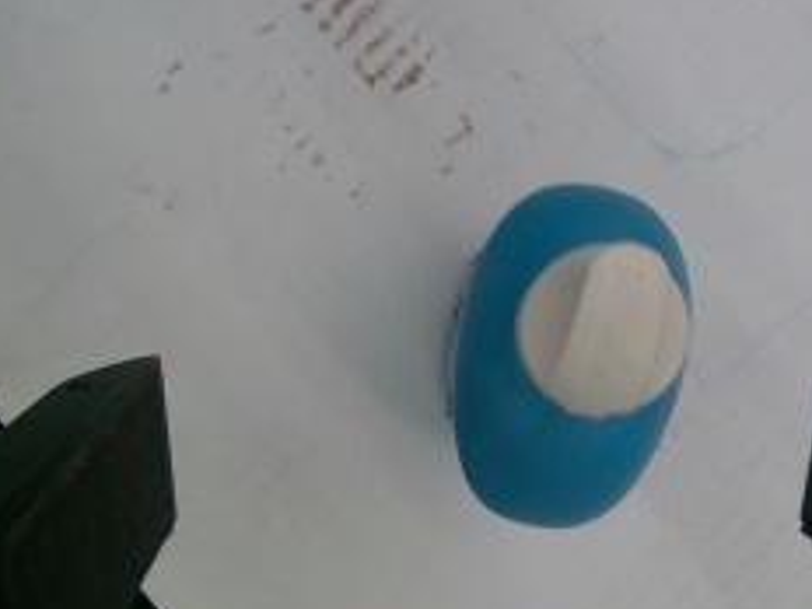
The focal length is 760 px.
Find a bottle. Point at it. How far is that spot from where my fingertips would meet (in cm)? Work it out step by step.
Where the fingertips would meet: pixel (475, 393), depth: about 11.2 cm
Bottle: pixel (561, 404), depth: about 15.1 cm
Forward = object depth - fingertip depth = 15.1 - 11.2 = 3.9 cm
Right of the fingertips: about 2.0 cm
Down from the fingertips: about 0.4 cm
Straight-line distance = sqrt(forward^2 + right^2 + down^2) = sqrt(3.9^2 + 2.0^2 + 0.4^2) = 4.4 cm
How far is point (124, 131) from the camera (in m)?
0.34
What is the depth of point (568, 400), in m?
0.15
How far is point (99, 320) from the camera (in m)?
0.34
